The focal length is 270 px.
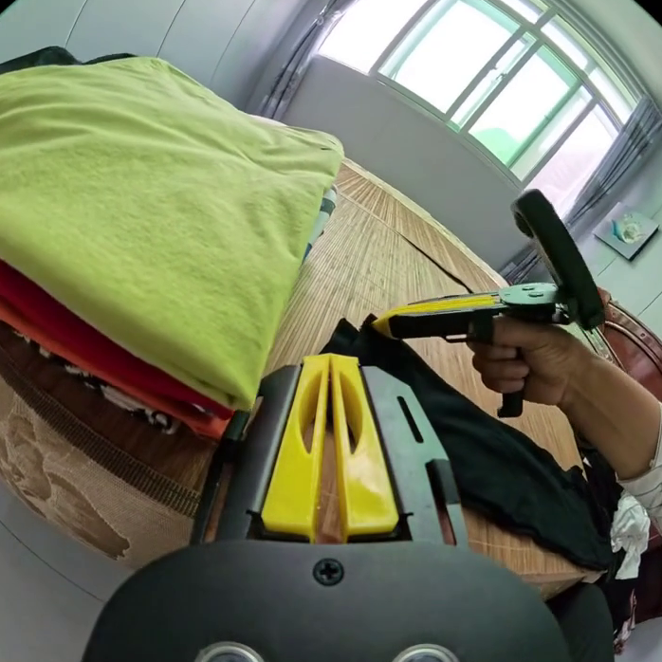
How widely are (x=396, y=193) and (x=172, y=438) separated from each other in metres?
1.853

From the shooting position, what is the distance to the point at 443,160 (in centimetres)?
212.6

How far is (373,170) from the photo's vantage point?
2276mm

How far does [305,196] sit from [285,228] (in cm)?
5.6

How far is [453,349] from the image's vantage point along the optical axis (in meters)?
0.537

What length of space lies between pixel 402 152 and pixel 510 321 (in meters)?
2.621

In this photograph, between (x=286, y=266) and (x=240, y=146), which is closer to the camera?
(x=286, y=266)

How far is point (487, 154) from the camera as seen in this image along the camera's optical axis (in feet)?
6.725

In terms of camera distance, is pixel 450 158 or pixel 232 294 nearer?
pixel 232 294

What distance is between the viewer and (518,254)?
2.463 metres

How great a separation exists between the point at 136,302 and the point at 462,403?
0.417m

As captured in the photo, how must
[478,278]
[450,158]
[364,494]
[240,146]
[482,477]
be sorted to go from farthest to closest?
[450,158], [478,278], [482,477], [240,146], [364,494]

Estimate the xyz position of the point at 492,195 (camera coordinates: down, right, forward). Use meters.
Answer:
(-1.375, 1.579, 2.203)

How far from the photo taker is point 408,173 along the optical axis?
7.353 ft

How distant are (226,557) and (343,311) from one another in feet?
1.191

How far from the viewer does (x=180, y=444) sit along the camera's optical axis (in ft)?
0.545

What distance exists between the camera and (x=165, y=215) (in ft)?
0.360

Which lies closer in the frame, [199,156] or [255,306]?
[255,306]

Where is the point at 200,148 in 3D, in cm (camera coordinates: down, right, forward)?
(-14.7, -10.1, 17.2)

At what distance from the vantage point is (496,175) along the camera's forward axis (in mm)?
2097

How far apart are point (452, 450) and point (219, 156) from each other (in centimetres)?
40.4

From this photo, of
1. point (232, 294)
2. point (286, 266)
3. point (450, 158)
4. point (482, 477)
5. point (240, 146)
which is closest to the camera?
point (232, 294)

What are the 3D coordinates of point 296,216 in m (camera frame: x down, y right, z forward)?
(-0.083, -0.025, 0.184)
